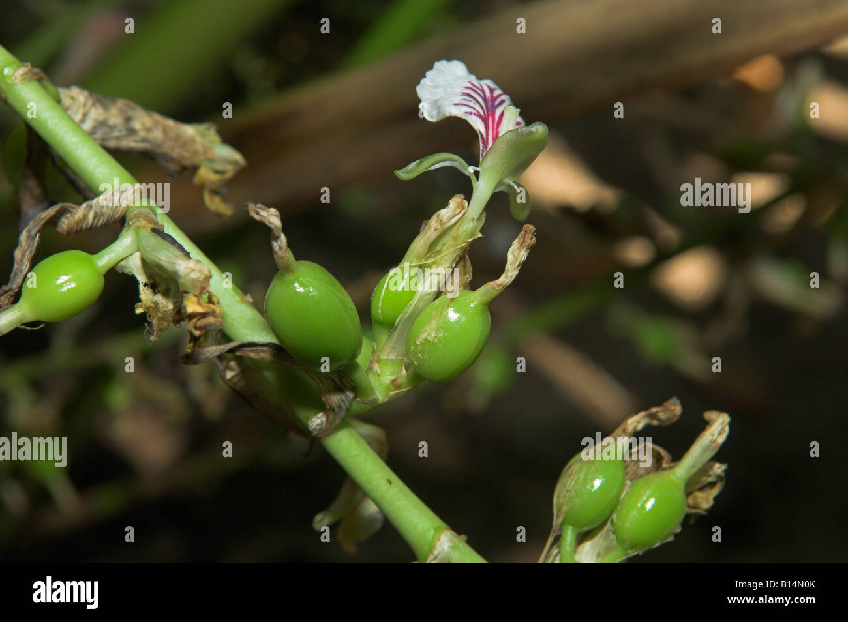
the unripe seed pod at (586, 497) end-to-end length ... 1.5 cm
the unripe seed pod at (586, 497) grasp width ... 0.9 cm
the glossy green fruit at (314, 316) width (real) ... 1.0 cm
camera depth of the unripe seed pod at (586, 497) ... 15.8 cm
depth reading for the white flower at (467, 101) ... 16.5 cm
